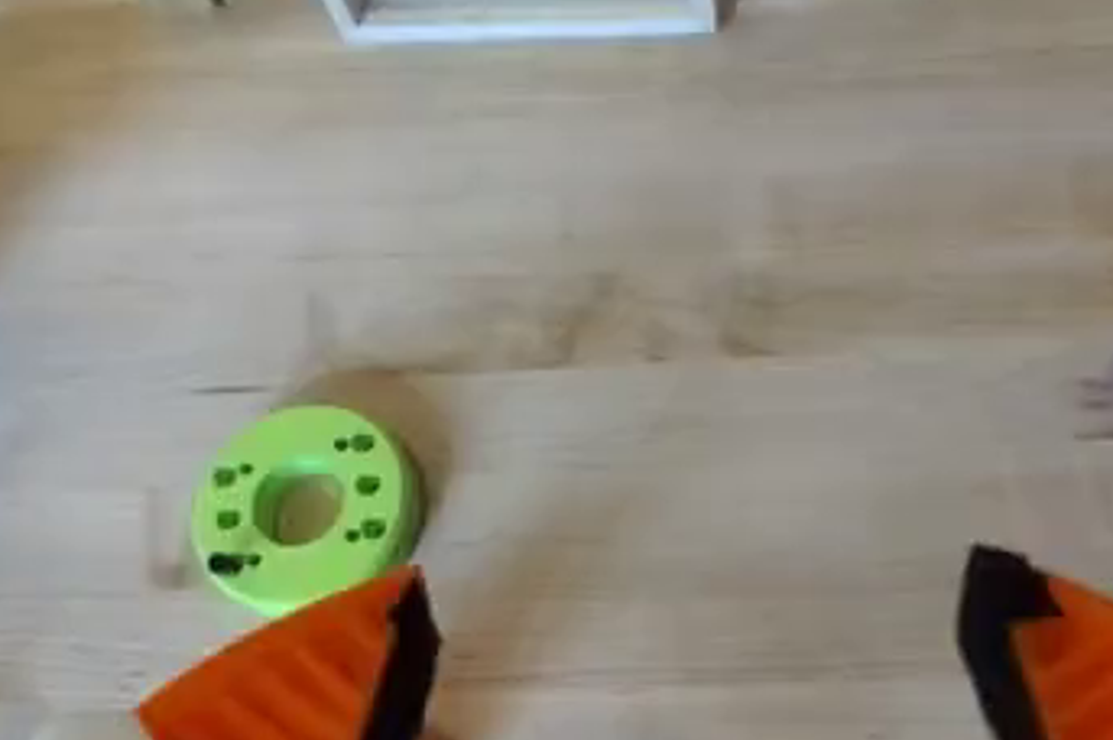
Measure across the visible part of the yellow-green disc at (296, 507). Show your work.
Real size ≈ 9.2 cm
Edges: (195, 559), (404, 454)
Size in the image = sqrt((404 - 195)^2 + (559 - 454)^2) = 234 px
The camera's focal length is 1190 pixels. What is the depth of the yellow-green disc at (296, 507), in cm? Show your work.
Depth = focal length * real size / size in the image = 1190 * 9.2 / 234 = 46.8 cm
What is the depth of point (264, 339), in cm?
53.3
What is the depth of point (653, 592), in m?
0.468
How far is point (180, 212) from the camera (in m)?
0.566
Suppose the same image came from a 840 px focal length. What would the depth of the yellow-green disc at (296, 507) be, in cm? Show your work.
Depth = focal length * real size / size in the image = 840 * 9.2 / 234 = 33.0 cm
